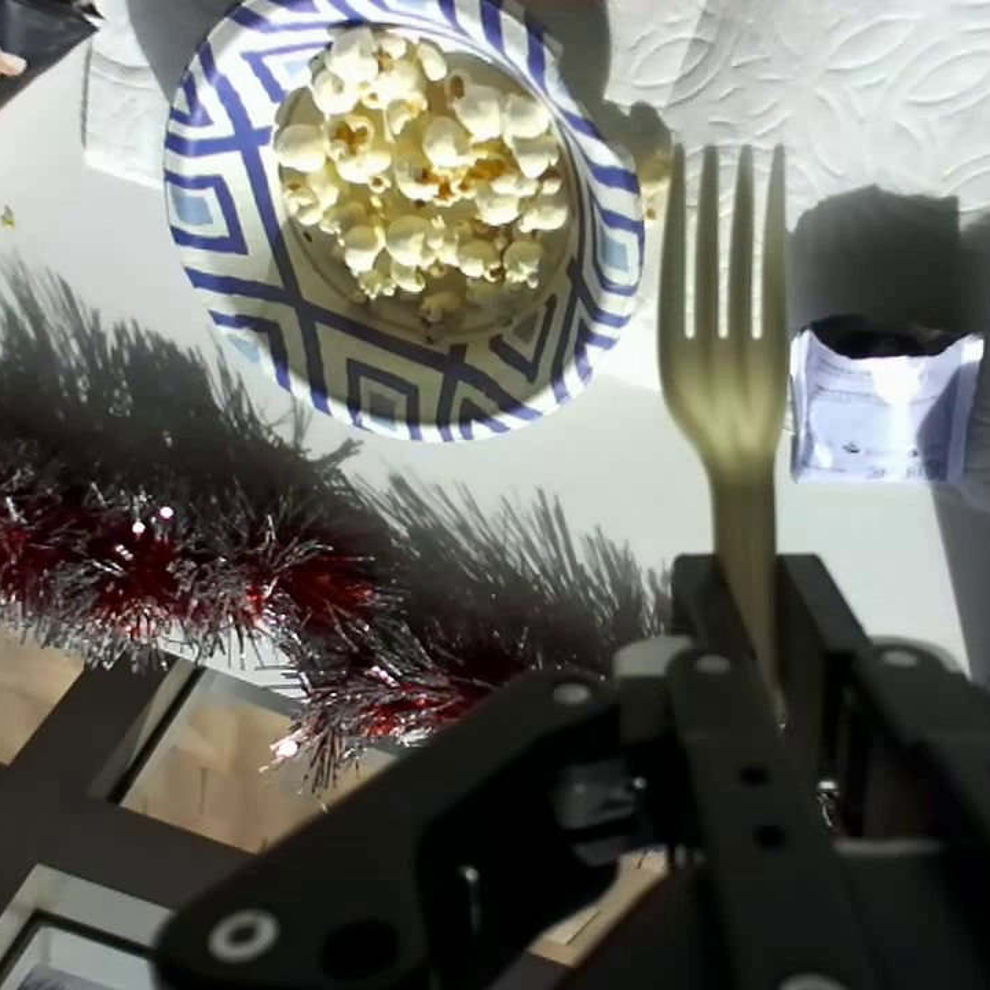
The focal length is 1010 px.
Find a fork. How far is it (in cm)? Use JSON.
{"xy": [725, 400], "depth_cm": 19.3}
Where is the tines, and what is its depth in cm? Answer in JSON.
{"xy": [743, 248], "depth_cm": 19.9}
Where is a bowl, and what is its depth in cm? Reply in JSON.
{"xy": [373, 392], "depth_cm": 35.8}
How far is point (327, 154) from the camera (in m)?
0.322
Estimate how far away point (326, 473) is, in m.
0.426
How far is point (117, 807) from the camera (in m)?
0.565
